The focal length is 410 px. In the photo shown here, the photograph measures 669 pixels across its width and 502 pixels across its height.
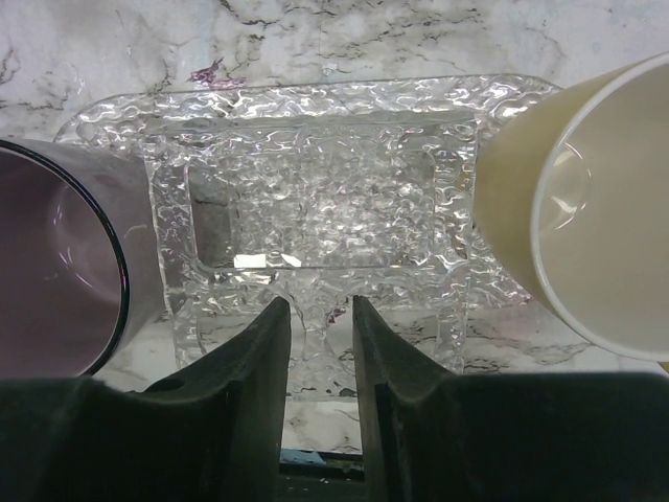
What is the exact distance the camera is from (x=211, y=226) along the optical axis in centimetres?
20.1

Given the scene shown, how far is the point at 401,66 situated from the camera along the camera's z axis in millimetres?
195

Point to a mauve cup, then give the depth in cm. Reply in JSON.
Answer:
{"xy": [52, 277], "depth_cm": 19.9}

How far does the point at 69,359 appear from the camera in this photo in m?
0.153

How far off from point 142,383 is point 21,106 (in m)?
0.163

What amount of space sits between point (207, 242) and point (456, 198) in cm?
12.5

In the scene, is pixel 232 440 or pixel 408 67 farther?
pixel 408 67

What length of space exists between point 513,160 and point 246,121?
0.423ft

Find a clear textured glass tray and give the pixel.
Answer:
(314, 199)

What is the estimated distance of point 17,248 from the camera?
18.3cm

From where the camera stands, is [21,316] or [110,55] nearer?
[21,316]

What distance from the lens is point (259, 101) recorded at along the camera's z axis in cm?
20.2

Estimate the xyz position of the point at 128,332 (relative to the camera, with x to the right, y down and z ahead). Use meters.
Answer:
(-0.072, 0.027, 0.140)

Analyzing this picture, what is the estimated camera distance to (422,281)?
213mm

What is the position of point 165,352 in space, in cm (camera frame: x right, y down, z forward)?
(-10.0, 5.7, 23.6)

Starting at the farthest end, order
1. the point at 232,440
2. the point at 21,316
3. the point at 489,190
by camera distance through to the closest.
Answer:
the point at 21,316, the point at 489,190, the point at 232,440

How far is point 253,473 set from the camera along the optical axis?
8.2 cm

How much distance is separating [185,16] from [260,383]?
0.608 feet

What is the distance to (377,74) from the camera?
196 millimetres

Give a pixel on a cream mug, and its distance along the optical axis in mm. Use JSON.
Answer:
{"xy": [596, 209], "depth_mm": 203}
